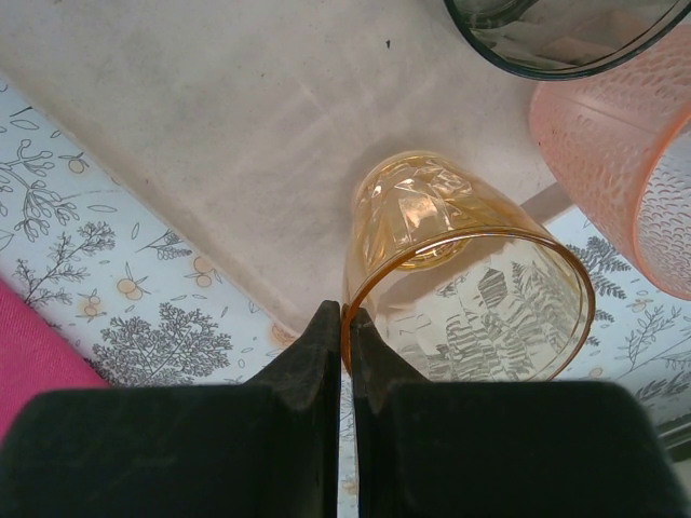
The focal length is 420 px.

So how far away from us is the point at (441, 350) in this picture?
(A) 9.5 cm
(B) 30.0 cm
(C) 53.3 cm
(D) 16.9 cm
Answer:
D
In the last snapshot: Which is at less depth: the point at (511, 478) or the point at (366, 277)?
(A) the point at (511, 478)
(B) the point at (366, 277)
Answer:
A
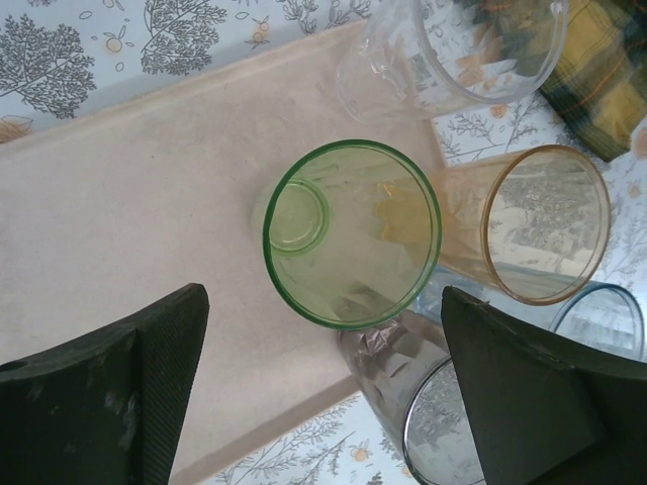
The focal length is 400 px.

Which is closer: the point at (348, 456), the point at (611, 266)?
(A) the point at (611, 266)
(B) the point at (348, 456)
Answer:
B
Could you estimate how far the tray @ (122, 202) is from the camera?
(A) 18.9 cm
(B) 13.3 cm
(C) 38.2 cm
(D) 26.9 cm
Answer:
D
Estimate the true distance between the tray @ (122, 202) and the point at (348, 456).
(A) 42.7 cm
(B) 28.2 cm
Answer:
B
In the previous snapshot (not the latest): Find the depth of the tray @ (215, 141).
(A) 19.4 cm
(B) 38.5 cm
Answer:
A
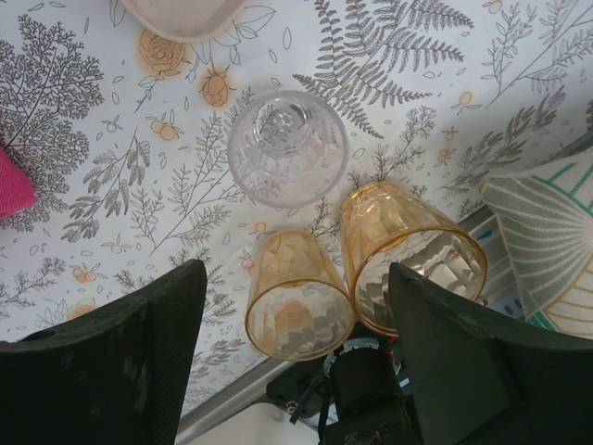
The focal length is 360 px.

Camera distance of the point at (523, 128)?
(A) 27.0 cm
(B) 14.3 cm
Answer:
A
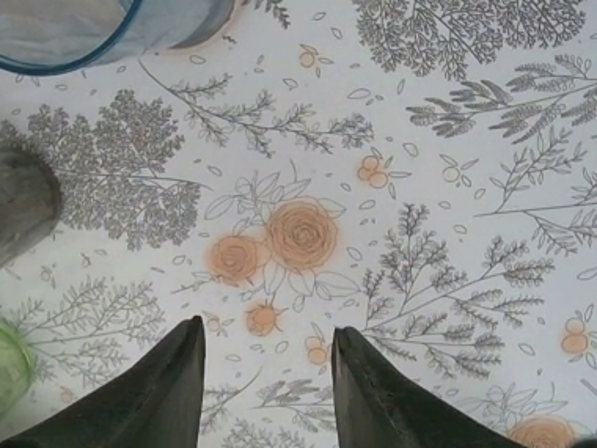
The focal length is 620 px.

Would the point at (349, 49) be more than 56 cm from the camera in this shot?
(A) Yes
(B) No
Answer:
B
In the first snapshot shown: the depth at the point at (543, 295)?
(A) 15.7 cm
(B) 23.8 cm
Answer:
A
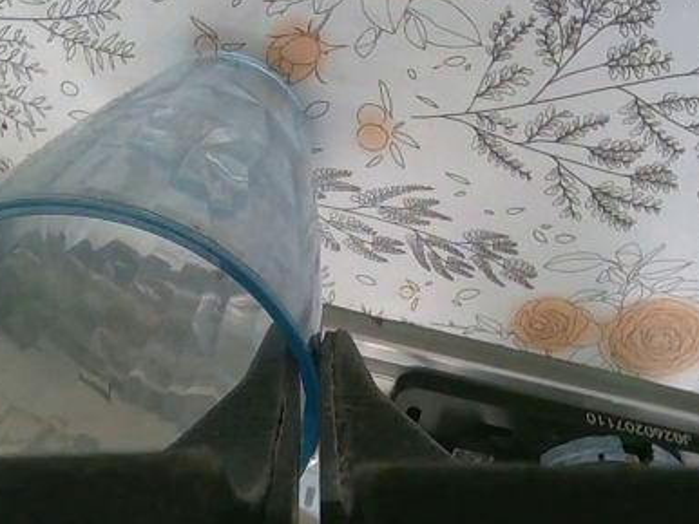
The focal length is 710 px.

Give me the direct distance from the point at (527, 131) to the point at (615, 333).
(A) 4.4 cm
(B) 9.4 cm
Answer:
B
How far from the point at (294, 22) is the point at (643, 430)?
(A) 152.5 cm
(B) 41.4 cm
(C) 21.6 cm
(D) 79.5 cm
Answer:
C
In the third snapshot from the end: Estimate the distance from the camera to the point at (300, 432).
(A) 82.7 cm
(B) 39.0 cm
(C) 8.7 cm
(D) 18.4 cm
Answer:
B
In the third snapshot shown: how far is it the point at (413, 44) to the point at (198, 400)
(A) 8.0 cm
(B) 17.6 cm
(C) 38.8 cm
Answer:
C
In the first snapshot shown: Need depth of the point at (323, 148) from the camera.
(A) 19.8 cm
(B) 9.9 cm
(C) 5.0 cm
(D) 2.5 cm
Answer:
A
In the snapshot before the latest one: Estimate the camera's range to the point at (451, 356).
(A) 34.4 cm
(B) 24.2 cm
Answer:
A
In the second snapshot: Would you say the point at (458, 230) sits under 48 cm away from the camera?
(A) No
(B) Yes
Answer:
B
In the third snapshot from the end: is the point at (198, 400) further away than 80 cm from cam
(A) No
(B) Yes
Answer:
A
